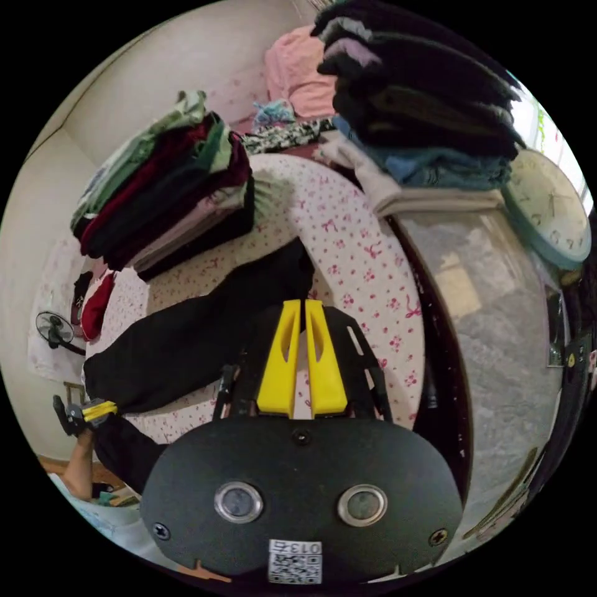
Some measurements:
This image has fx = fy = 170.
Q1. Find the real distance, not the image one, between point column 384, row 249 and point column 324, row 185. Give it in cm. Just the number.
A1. 20.0

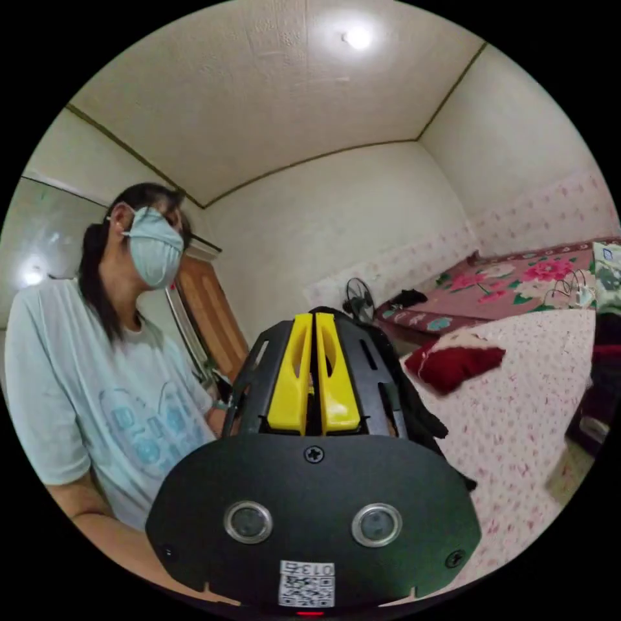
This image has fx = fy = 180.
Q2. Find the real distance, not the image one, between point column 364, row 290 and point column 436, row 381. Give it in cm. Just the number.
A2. 119.8

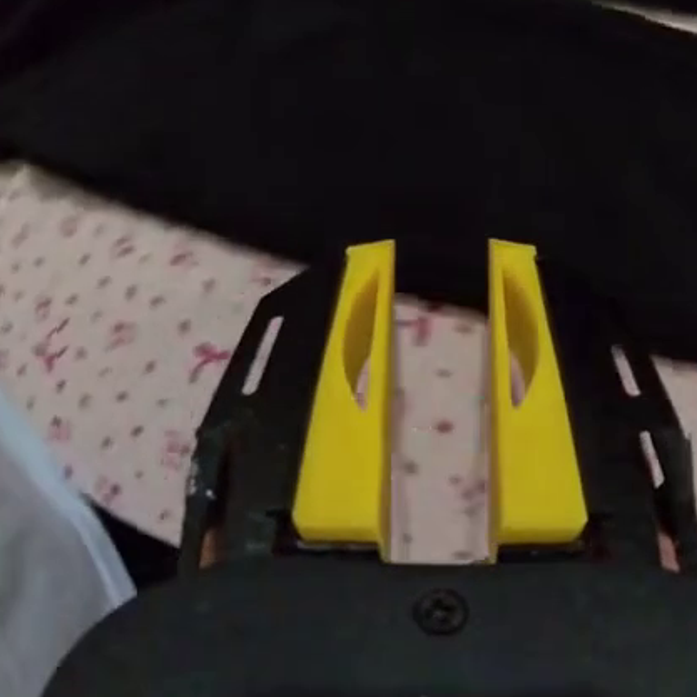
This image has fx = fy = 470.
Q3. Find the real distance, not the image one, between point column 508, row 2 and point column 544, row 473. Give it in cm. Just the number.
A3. 25.9

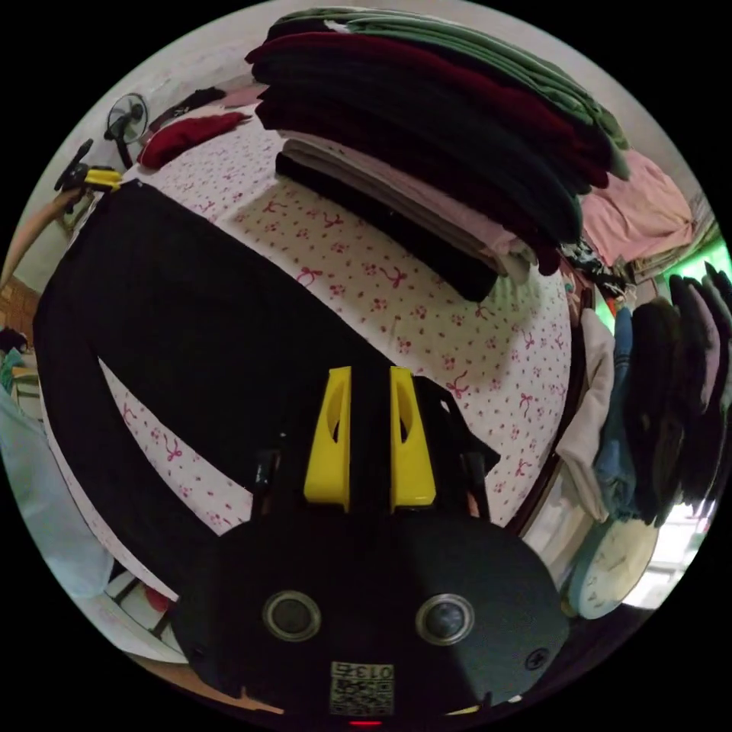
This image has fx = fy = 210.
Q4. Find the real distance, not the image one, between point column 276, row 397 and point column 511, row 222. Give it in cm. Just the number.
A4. 24.4

